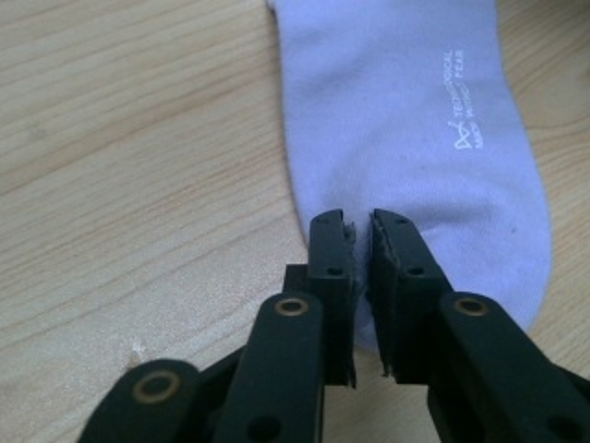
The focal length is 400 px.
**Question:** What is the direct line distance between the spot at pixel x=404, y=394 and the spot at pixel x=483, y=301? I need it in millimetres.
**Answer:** 50 mm

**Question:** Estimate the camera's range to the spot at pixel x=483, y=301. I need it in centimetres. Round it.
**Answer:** 7 cm

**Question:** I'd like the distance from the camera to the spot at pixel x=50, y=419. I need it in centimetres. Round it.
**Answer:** 10 cm

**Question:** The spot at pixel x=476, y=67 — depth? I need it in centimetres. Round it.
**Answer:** 13 cm

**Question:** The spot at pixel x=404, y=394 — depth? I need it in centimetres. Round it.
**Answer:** 11 cm

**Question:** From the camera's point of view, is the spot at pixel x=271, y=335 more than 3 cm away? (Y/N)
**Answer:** Y

